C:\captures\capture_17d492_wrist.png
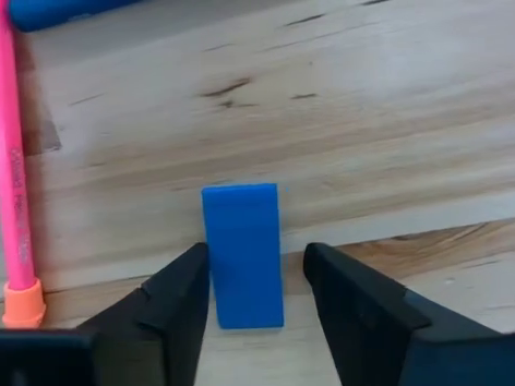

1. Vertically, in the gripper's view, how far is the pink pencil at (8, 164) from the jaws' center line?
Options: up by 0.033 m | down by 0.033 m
up by 0.033 m
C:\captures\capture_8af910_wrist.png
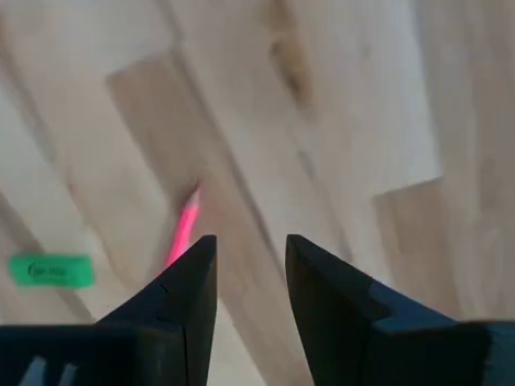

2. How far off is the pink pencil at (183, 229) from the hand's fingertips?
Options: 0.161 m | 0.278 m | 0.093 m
0.093 m
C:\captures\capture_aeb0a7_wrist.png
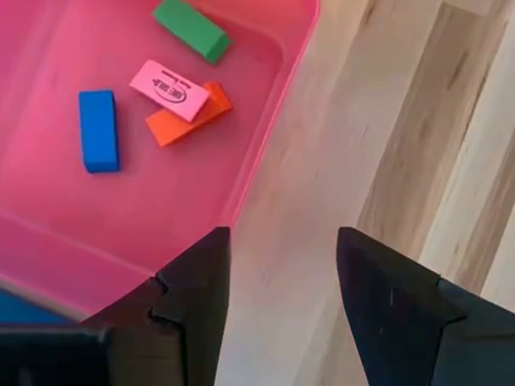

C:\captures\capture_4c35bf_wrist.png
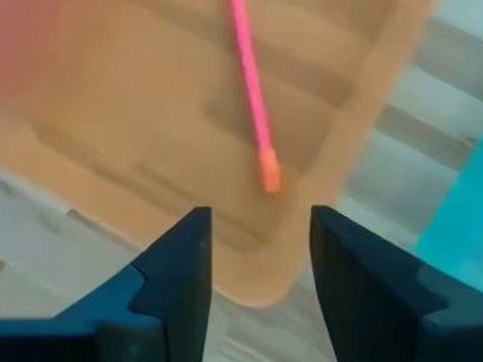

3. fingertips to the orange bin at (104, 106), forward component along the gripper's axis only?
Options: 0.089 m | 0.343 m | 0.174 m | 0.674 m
0.174 m
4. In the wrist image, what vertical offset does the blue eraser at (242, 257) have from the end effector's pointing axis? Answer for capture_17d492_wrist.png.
up by 0.008 m
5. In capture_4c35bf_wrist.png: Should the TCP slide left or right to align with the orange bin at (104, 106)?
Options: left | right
left
